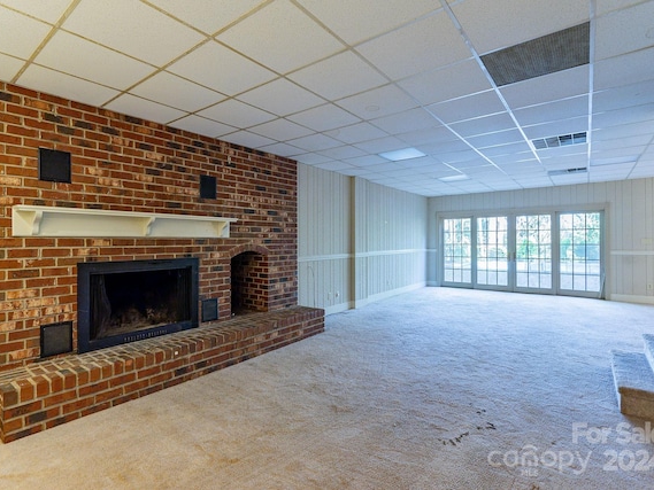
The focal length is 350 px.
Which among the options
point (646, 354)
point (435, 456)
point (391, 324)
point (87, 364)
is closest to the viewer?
point (435, 456)

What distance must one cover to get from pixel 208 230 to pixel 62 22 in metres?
2.39

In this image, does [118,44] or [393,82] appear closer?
[118,44]

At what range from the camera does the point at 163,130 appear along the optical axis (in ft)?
12.4

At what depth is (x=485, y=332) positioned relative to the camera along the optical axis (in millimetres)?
5003

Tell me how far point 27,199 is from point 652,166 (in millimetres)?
8825

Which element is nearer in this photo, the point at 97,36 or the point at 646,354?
the point at 97,36

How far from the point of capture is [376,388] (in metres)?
3.12

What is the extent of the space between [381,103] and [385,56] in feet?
2.70

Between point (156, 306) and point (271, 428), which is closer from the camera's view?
point (271, 428)

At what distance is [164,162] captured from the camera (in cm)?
378

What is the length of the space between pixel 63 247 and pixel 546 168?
6.98 meters

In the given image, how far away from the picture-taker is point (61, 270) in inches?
119

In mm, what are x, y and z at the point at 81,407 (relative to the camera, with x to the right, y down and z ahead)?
(-1851, 1228, 2645)

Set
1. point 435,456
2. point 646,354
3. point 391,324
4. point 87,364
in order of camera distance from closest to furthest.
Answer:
point 435,456 < point 87,364 < point 646,354 < point 391,324

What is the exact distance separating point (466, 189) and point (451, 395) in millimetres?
6662

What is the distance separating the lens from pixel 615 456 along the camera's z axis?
2.16m

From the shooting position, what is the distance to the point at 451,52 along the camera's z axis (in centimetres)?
241

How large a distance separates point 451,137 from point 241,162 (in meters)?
2.65

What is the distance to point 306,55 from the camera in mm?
2432

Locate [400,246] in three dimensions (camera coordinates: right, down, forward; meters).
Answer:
(1.79, 0.03, 8.65)

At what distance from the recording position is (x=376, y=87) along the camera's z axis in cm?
294

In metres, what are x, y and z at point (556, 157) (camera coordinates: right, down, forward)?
(3.50, -1.33, 5.45)
